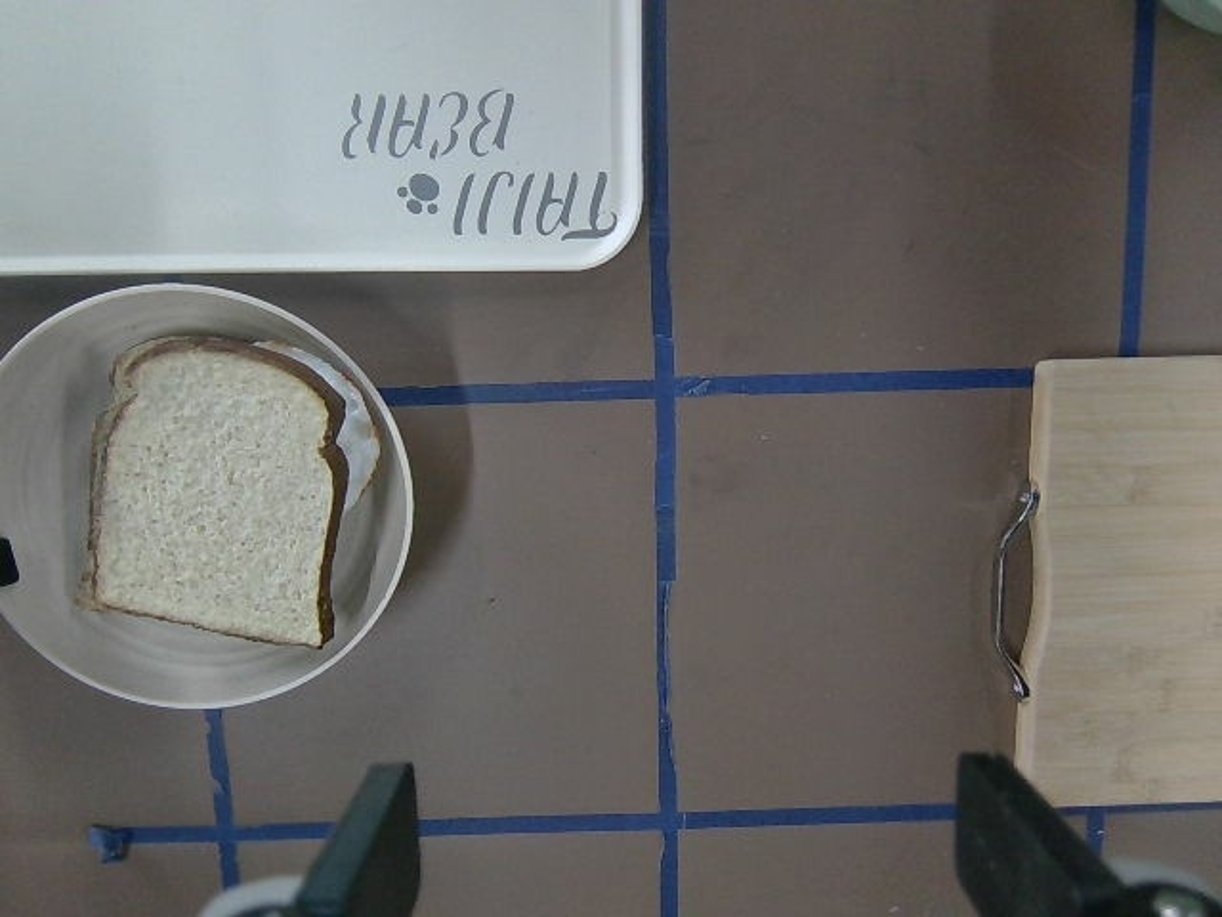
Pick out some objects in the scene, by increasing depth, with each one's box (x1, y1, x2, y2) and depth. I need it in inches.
1. bread sandwich: [80, 336, 372, 648]; 16.2 in
2. white bowl: [0, 285, 412, 709]; 16.6 in
3. white plastic tray: [0, 0, 642, 273]; 17.0 in
4. wooden cutting board: [1016, 357, 1222, 806]; 18.2 in

